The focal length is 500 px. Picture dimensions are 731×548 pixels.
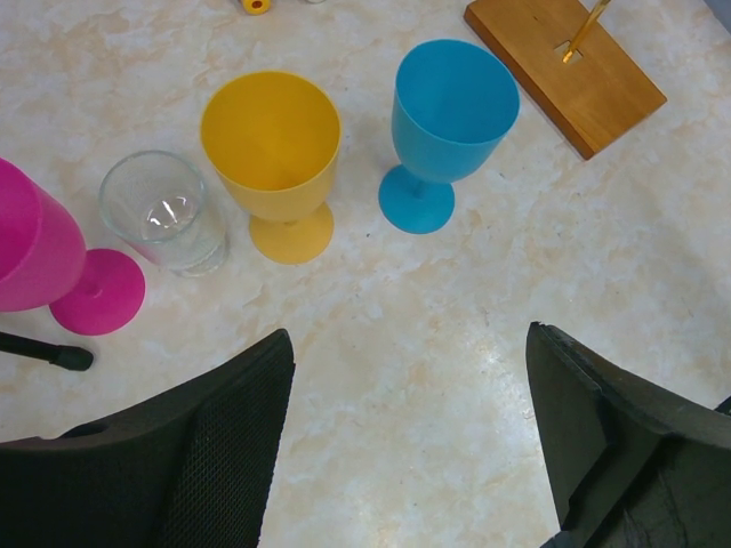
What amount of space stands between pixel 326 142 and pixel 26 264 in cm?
18.5

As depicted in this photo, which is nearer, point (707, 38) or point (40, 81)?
point (40, 81)

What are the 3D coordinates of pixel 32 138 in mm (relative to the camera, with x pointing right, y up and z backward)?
(-297, 121, -471)

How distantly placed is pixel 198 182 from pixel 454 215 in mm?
235

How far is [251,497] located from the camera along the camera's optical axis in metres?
0.111

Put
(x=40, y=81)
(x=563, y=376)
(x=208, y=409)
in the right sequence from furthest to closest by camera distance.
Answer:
(x=40, y=81)
(x=563, y=376)
(x=208, y=409)

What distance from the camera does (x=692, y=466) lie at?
0.194 feet

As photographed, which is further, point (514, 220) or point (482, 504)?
point (514, 220)

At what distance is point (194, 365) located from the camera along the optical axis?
42.6 cm

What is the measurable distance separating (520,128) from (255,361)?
469 mm

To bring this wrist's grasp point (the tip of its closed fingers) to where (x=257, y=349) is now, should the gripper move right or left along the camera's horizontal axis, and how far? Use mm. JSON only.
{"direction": "left", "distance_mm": 42}

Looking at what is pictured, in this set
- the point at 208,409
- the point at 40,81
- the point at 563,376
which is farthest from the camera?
the point at 40,81

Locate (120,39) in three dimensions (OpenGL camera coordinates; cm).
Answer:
(-23.7, 22.9, -50.4)

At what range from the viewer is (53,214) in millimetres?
298

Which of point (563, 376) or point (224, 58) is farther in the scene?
point (224, 58)

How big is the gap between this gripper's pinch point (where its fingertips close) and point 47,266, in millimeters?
247

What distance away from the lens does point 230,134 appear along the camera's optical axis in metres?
0.331

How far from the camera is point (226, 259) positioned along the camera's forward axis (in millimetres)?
452

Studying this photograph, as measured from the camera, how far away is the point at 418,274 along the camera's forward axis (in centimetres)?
45.8

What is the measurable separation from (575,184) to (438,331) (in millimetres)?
216

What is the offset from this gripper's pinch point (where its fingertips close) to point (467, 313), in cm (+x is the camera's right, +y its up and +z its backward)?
(8.0, -1.7, -30.2)

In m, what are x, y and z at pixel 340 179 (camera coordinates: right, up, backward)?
(-0.022, 0.090, -0.479)

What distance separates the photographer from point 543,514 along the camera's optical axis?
0.408 meters

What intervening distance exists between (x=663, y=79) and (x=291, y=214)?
0.479m

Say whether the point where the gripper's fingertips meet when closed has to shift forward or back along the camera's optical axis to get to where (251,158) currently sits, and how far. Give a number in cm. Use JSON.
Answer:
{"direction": "forward", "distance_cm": 21.2}

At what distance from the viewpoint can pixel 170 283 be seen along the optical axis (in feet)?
1.454

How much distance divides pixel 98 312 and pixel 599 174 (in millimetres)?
490
